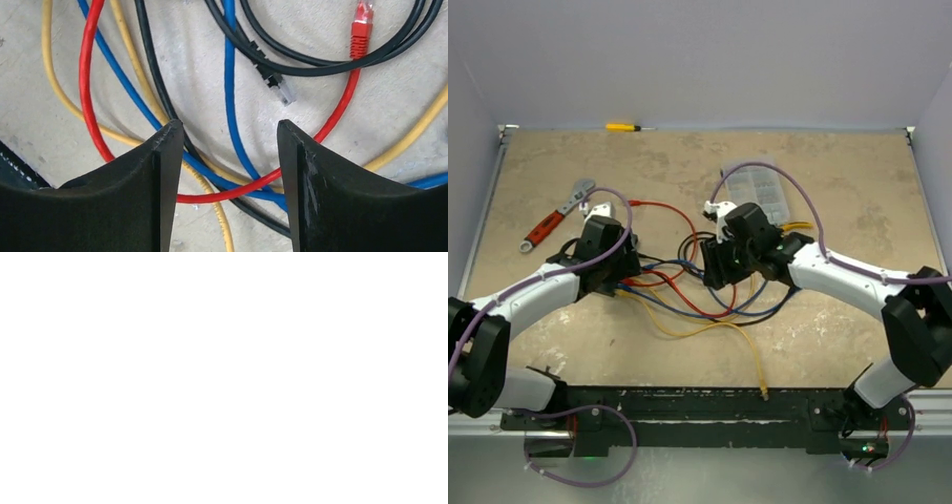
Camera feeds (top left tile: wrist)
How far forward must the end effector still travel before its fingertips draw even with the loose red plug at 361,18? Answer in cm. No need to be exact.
7 cm
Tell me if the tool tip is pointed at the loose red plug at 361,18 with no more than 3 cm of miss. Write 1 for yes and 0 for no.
0
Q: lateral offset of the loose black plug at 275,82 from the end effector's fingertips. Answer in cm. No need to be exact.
Right 3 cm
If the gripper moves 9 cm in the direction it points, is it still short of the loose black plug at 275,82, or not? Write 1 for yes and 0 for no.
0
